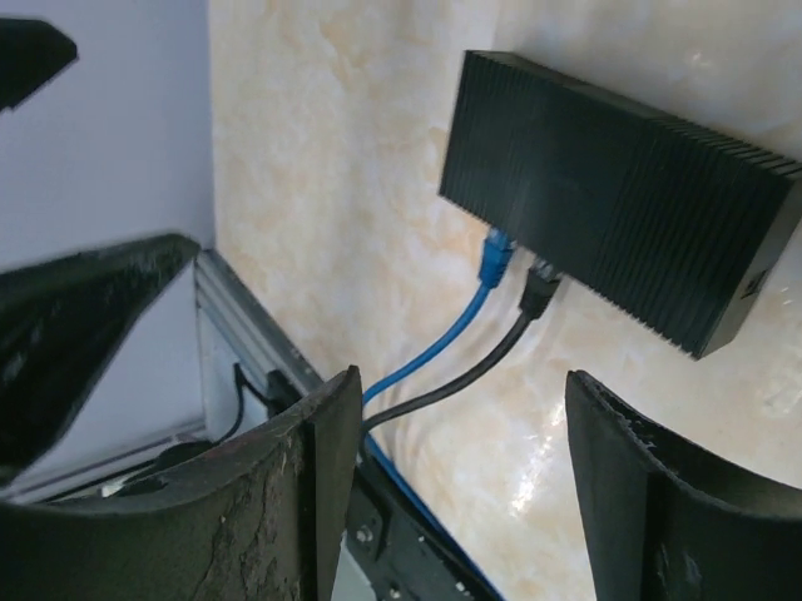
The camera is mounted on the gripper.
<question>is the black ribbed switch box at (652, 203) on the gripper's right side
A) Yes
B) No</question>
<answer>A)</answer>
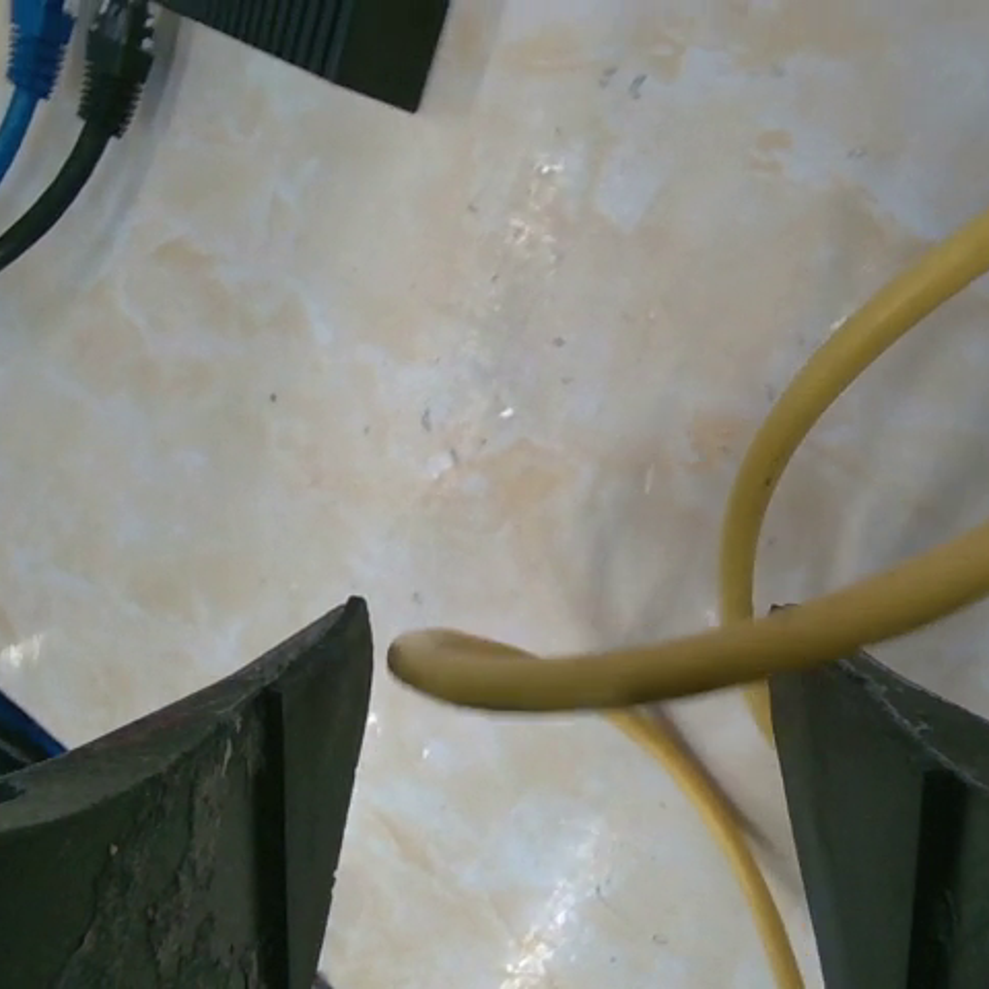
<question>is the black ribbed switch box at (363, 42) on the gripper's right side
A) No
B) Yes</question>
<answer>A)</answer>
